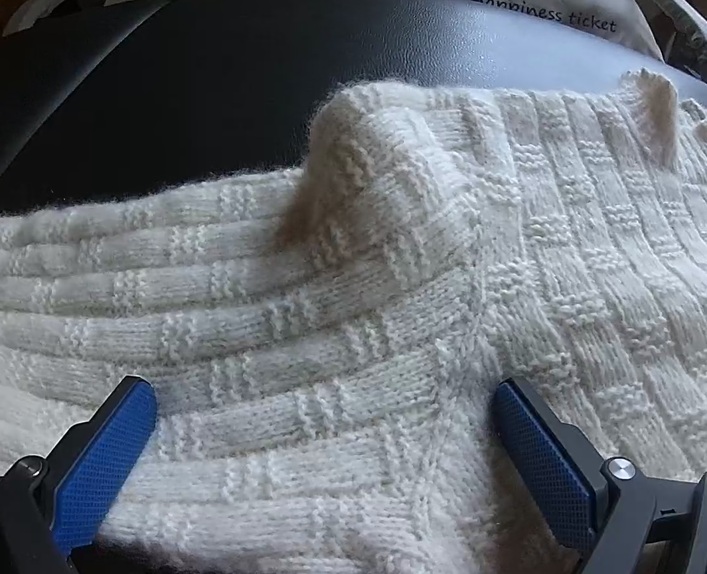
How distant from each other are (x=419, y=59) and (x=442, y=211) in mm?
158

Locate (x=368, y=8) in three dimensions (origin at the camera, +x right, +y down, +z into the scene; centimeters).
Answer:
(1.5, -20.5, 25.3)

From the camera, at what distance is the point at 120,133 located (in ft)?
0.647

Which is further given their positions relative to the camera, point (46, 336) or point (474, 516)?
point (46, 336)

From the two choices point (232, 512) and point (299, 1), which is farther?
point (299, 1)

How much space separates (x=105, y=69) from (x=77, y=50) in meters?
0.085

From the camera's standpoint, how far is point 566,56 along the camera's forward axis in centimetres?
22.6

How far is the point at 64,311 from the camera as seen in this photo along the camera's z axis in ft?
0.401

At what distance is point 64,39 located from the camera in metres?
0.288

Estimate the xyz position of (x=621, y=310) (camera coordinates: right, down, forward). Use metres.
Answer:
(0.082, 0.008, 0.105)

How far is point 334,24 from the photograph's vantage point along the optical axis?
9.50 inches

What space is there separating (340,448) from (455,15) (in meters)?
0.293

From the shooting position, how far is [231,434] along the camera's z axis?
0.105m

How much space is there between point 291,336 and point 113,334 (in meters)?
0.062

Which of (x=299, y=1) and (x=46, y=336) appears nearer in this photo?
(x=46, y=336)

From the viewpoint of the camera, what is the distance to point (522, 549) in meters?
0.082

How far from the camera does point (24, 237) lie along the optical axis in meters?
0.135
